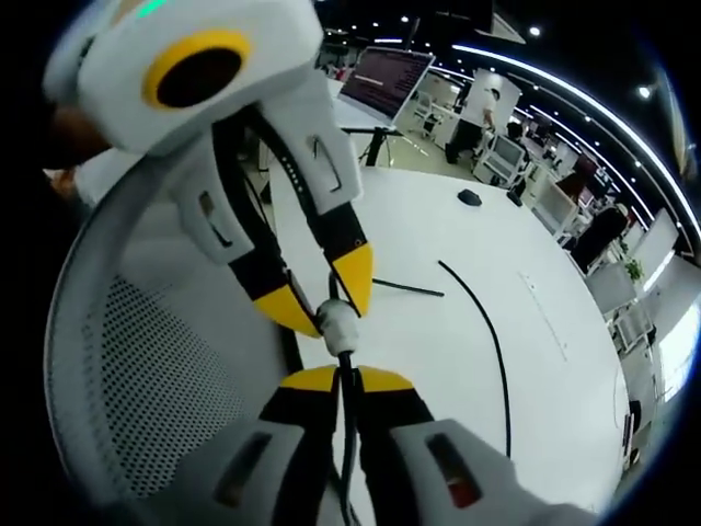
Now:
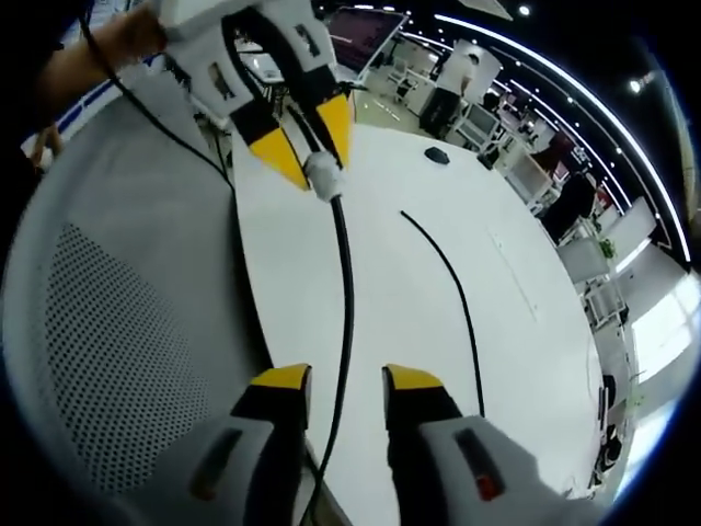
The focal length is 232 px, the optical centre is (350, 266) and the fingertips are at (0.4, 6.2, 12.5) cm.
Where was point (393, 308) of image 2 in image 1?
[431, 358]
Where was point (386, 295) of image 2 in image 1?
[424, 346]
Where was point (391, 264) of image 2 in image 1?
[430, 315]
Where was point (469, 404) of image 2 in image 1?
[495, 439]
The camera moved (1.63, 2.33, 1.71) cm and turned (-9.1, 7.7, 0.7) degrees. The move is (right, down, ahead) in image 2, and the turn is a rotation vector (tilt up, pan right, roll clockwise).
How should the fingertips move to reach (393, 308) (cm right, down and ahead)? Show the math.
Same point in image 1: (431, 358)
Lens distortion: small
Without the rotation = (431, 358) rotated by (9.1, -7.7, -0.7) degrees = (395, 314)
Disparity in y = 314 - 308 = 6 px, too small to triangulate
Estimated depth ≈ 31.6 cm
Right of the camera ≈ 6.0 cm
Down from the camera ≈ 5.9 cm
From the fingertips = (right, down, depth) - fingertips = (6.0, 5.9, 31.6) - (0.4, 6.2, 12.5) = (5.6, -0.3, 19.1) cm
Between the fingers? no
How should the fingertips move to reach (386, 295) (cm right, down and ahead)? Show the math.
Same point in image 1: (424, 346)
Lens distortion: small
Without the rotation = (424, 346) rotated by (9.1, -7.7, -0.7) degrees = (389, 304)
Disparity in y = 304 - 295 = 9 px, too small to triangulate
Estimated depth ≈ 32.3 cm
Right of the camera = (x - centre x) × depth / focal length = (386 - 350) × 32.3 / 232 = 5.0 cm
Down from the camera = (y - centre y) × depth / focal length = (295 - 266) × 32.3 / 232 = 4.0 cm
From the fingertips = (right, down, depth) - fingertips = (5.0, 4.0, 32.3) - (0.4, 6.2, 12.5) = (4.6, -2.2, 19.8) cm
Between the fingers? no
